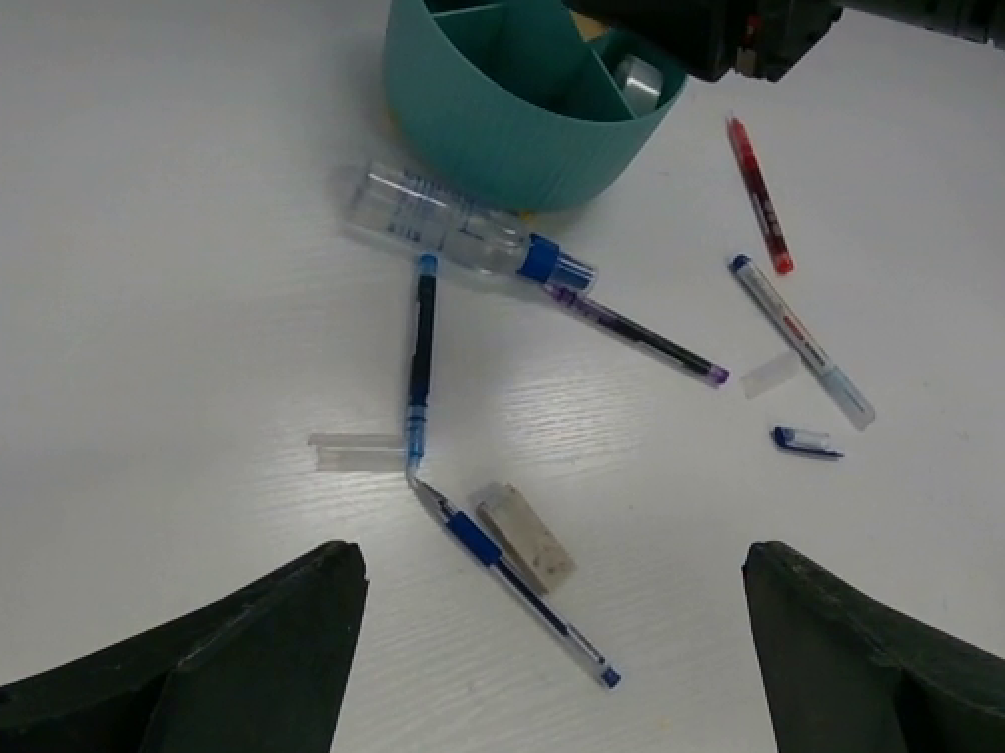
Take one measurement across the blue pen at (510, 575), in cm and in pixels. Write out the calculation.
Actual span ≈ 13.8 cm
Endpoints: (413, 478), (618, 683)
Span in pixels = √((618 - 413)² + (683 - 478)²) = 290 px
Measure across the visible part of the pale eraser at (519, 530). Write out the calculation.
Actual span ≈ 5.7 cm
Endpoints: (487, 490), (561, 584)
Span in pixels = √((561 - 487)² + (584 - 490)²) = 120 px
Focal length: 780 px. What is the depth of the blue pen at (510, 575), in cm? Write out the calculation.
Depth = focal length · actual span / span in pixels = 780 · 13.8 / 290 = 37.1 cm
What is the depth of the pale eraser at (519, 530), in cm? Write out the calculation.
Depth = focal length · actual span / span in pixels = 780 · 5.7 / 120 = 37.0 cm
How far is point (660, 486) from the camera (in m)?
0.423
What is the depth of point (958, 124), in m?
0.646
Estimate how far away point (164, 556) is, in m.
0.316
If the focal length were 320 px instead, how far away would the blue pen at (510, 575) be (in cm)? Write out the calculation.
Depth = focal length · actual span / span in pixels = 320 · 13.8 / 290 = 15.2 cm
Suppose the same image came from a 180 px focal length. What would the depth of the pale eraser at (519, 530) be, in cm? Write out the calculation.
Depth = focal length · actual span / span in pixels = 180 · 5.7 / 120 = 8.6 cm
